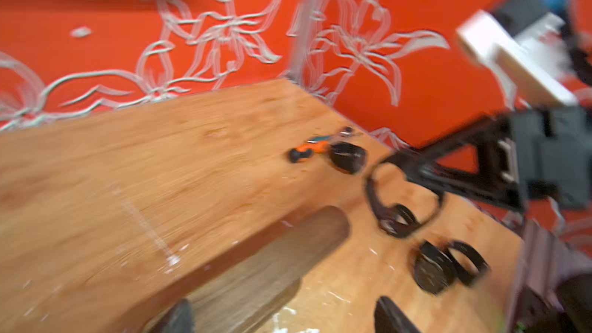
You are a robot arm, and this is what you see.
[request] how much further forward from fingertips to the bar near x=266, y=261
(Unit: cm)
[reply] 12.8 cm.
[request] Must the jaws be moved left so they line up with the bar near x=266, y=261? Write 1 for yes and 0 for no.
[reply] 1
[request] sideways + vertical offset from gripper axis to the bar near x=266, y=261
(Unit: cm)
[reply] Left by 1.4 cm; down by 11.0 cm.
